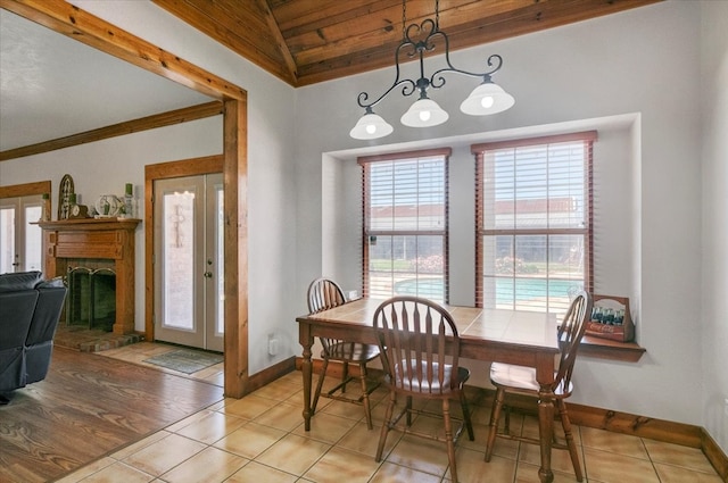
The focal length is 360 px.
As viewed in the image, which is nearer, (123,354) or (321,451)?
(321,451)

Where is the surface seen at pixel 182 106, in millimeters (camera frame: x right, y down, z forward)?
(-2054, -1533, 4086)

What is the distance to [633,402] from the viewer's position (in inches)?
91.7

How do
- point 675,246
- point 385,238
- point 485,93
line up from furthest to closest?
point 385,238 > point 675,246 > point 485,93

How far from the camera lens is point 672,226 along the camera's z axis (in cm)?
222

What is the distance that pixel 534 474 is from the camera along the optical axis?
194 centimetres

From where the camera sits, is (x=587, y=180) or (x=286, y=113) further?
(x=286, y=113)

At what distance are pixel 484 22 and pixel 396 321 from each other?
2292 mm

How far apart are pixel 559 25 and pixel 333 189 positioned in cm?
217

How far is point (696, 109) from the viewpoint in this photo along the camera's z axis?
85.2 inches

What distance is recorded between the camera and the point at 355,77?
3.22 metres

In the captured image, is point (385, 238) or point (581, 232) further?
point (385, 238)

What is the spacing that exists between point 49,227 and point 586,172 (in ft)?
21.6

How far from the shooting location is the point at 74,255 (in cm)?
491

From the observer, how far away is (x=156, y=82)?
3.42 metres

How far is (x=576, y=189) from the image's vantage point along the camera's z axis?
268 centimetres

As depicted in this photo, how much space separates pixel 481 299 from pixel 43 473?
2.99 m

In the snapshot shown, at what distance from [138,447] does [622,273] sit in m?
3.37

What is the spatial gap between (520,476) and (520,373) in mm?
549

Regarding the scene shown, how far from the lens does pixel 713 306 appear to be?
202cm

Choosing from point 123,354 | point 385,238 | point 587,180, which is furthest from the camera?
point 123,354

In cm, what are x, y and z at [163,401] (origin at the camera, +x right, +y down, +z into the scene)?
(-157, 126, 283)

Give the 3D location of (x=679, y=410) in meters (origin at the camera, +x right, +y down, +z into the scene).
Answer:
(1.94, 1.04, 2.22)
